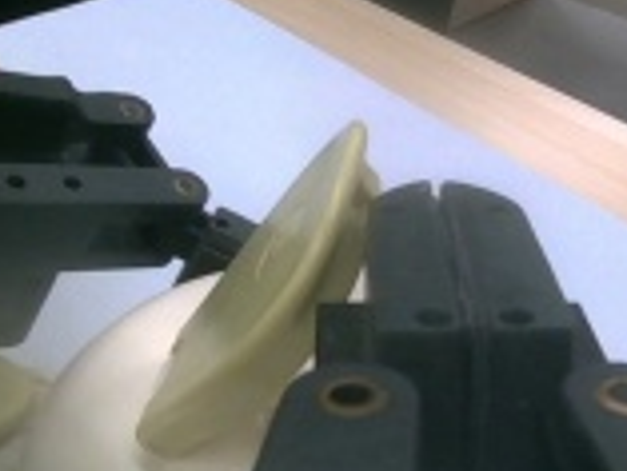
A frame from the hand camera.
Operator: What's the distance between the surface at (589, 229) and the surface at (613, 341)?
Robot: 6.3 centimetres
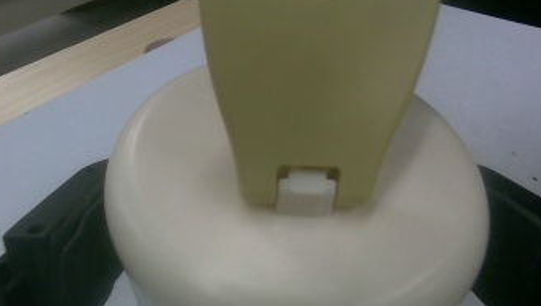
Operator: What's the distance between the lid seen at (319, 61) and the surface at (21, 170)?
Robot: 22.9 centimetres
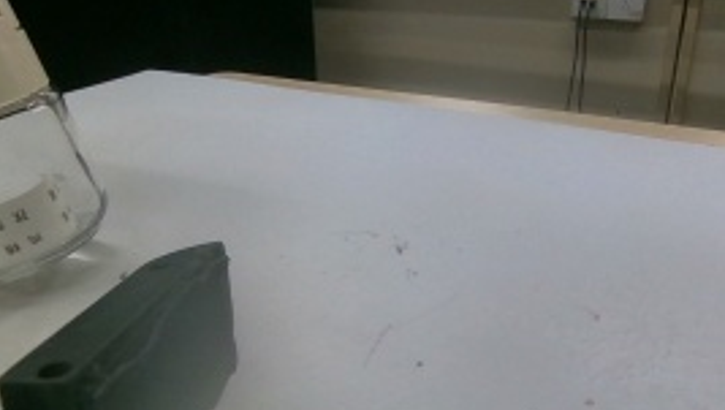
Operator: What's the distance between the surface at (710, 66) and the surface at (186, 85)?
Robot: 124.2 centimetres
